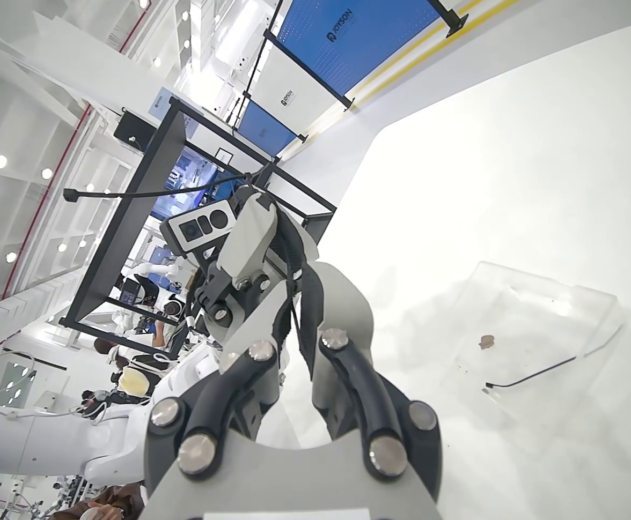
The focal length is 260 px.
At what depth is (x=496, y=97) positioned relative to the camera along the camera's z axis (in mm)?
357

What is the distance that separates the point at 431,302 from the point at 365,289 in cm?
11.8

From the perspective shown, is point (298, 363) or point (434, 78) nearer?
point (298, 363)

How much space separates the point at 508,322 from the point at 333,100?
2998 mm

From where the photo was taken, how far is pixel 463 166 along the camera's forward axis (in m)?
0.349

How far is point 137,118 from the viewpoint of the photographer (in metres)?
2.668

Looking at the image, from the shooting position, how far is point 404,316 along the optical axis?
1.046 feet

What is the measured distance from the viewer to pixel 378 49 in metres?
2.047

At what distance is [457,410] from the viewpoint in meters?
0.226

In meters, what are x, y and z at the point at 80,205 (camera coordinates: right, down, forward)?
(-3.769, -0.879, 3.927)

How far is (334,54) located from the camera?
2184mm

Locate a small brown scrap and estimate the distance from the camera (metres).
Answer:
(485, 341), 0.233 metres

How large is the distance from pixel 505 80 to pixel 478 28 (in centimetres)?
194.2

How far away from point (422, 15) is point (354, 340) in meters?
2.504

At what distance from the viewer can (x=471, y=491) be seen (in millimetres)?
189

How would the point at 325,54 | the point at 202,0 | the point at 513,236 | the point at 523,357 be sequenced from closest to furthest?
1. the point at 523,357
2. the point at 513,236
3. the point at 325,54
4. the point at 202,0

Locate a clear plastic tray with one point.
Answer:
[557,299]

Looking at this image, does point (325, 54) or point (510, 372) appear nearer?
point (510, 372)

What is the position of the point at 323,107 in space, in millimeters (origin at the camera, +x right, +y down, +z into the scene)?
(88, -1649, 2791)
